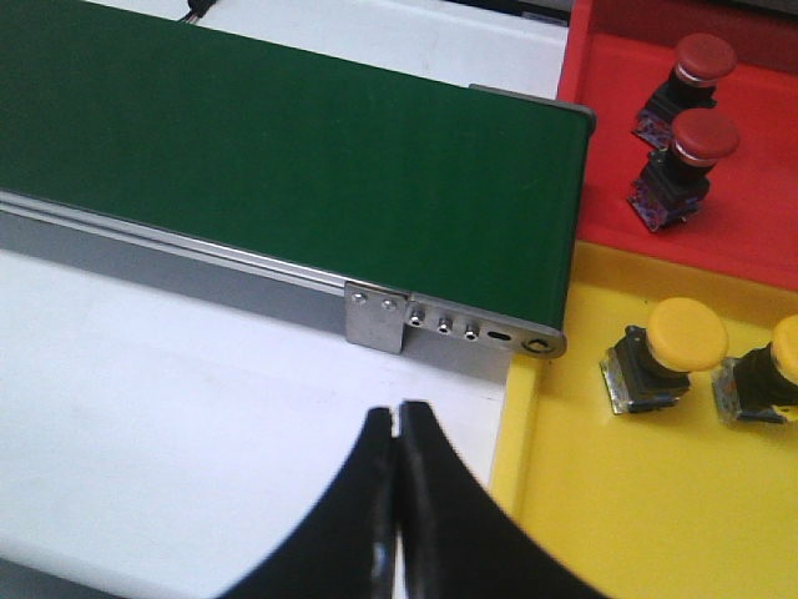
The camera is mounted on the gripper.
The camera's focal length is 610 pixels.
Operator: What's the along-axis gap between the gripper tips and the red button at (707, 59) (millimeters)?
Robot: 312
Operator: With depth held fixed, what translation aligns the gripper with the red button at (707, 59) (millimeters)?
Robot: 188 right, then 67 up
Operator: Give me the in-plane correction for aiming the gripper at the yellow tray at (671, 502). In millimeters, please.
Robot: 139 right, then 147 down
Operator: Teleop check — nudging the hand 300 millimetres forward, would it still be short of the yellow tray at (671, 502)? (Y/N)
Robot: N
